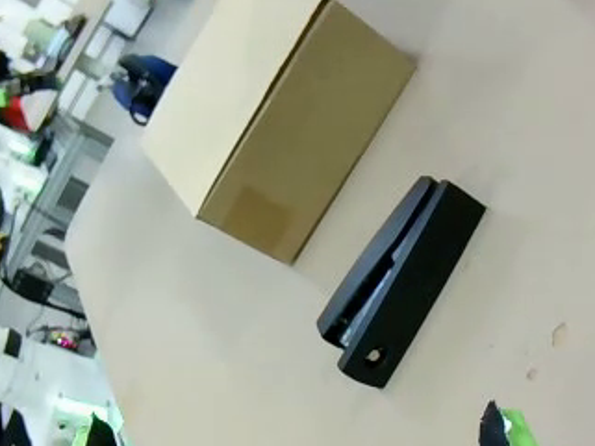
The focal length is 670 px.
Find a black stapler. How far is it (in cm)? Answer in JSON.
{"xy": [380, 306], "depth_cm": 36.2}
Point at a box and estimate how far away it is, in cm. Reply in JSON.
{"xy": [280, 95], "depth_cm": 46.4}
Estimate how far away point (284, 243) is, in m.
0.501
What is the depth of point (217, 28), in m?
0.632
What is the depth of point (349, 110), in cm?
48.8
